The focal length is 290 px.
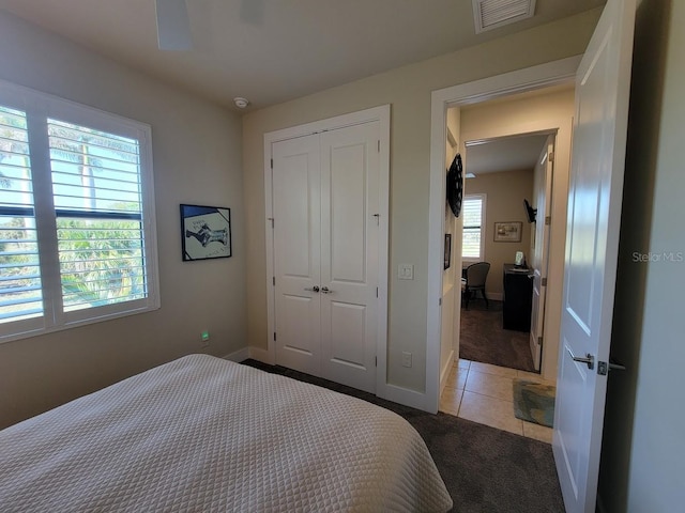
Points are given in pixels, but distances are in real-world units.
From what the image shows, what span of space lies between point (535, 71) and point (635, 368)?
1.67m

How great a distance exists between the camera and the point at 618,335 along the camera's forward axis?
1243 millimetres

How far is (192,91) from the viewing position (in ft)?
8.06

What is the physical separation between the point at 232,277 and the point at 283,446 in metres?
2.21

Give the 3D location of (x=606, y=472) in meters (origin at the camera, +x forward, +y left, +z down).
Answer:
(1.31, -1.20, 0.99)

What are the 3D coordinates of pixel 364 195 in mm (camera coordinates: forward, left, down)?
(2354, -179, -502)

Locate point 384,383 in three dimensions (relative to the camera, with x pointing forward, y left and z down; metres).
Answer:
(2.39, -0.35, 1.05)

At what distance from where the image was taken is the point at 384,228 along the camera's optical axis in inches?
89.2

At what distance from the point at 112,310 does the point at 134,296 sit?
0.16 meters

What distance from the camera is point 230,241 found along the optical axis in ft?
9.56

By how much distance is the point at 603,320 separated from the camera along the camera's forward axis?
1.06 metres

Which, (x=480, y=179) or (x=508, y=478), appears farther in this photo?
(x=480, y=179)

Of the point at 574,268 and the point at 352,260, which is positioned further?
the point at 352,260

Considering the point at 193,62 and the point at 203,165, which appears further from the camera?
the point at 203,165

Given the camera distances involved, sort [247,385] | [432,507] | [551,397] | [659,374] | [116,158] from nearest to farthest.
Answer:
1. [659,374]
2. [432,507]
3. [247,385]
4. [116,158]
5. [551,397]

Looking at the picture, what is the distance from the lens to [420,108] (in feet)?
6.87

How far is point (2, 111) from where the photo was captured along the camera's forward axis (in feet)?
5.15

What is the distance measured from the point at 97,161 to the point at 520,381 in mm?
3855

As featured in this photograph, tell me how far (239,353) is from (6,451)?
7.01 ft

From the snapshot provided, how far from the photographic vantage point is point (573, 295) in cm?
145

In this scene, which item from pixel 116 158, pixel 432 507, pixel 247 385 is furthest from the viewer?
pixel 116 158

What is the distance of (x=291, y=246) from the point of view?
2.78 meters

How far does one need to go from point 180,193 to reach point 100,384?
1.52 metres
